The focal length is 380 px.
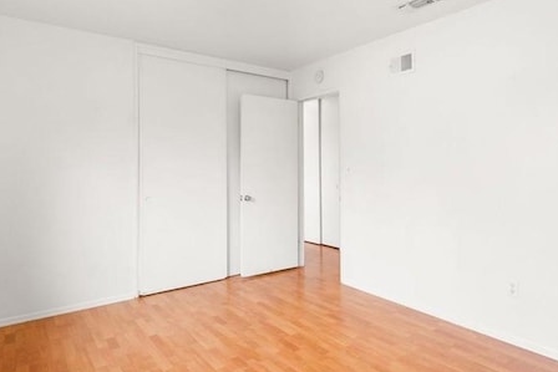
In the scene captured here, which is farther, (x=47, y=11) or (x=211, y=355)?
(x=47, y=11)

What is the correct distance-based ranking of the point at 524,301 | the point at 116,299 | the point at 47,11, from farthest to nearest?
the point at 116,299 > the point at 47,11 > the point at 524,301

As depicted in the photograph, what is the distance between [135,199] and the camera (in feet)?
12.9

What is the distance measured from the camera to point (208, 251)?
14.4ft

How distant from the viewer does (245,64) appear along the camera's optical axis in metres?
4.65

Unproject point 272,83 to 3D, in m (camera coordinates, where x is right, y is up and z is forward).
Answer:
(-0.08, 1.35, 4.96)

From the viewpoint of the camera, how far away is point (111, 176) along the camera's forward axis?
3782 millimetres

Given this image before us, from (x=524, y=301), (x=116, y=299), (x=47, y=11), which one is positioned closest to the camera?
(x=524, y=301)

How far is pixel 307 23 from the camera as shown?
10.9 feet

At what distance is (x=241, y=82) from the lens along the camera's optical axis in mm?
4695

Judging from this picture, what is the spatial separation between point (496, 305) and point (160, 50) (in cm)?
393

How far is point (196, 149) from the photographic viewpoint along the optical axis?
14.1 feet

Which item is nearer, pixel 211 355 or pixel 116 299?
pixel 211 355

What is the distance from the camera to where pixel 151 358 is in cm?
264

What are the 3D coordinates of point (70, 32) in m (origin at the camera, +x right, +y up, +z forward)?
(-1.88, 1.40, 3.56)

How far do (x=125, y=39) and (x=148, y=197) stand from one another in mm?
1587

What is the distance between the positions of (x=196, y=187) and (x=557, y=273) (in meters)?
3.43

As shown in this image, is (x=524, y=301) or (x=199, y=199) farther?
(x=199, y=199)

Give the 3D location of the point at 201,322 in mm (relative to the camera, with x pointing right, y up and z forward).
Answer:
(-646, -1155, 3238)

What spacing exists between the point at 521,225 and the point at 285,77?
3409 mm

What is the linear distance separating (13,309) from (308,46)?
364 cm

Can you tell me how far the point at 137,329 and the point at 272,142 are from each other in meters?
2.57

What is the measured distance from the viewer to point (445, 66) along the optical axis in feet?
10.2
